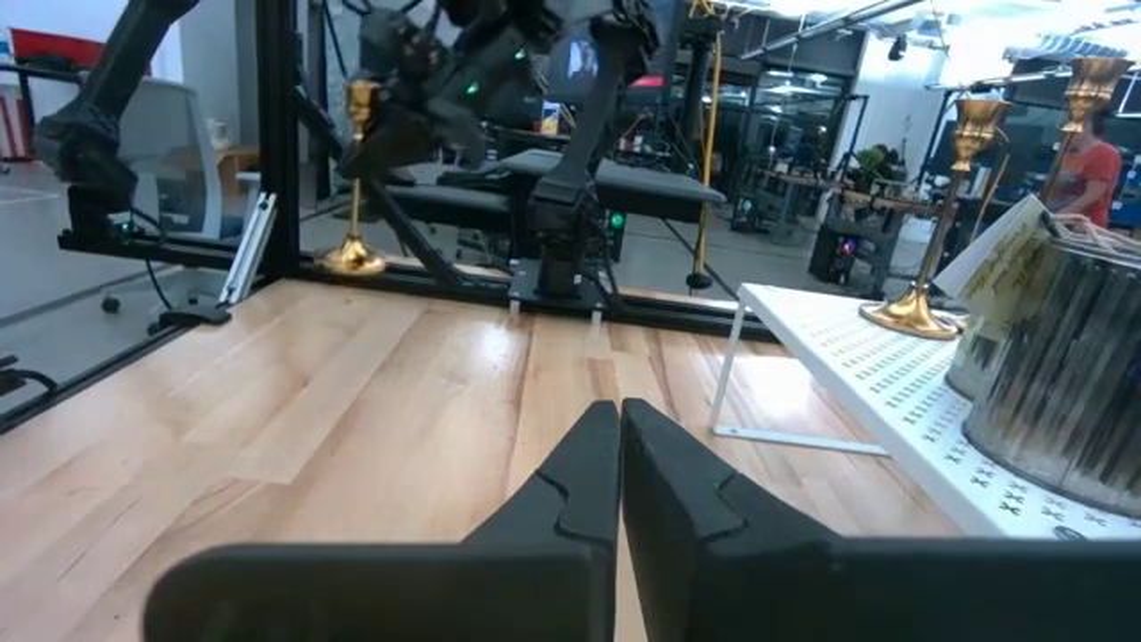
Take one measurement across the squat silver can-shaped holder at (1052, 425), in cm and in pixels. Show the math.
True span ≈ 9.8 cm
Edges: (1052, 243), (1052, 489)
Span in the image = 489 − 243 = 246 px
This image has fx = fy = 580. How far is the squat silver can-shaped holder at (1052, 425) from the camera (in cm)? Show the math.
Distance = focal length × true span ÷ span in the image = 580 × 9.8 ÷ 246 = 23.1 cm
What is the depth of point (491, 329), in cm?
68.1
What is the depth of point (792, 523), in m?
0.062
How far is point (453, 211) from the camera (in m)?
1.161
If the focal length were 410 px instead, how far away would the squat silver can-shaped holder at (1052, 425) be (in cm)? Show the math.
Distance = focal length × true span ÷ span in the image = 410 × 9.8 ÷ 246 = 16.3 cm
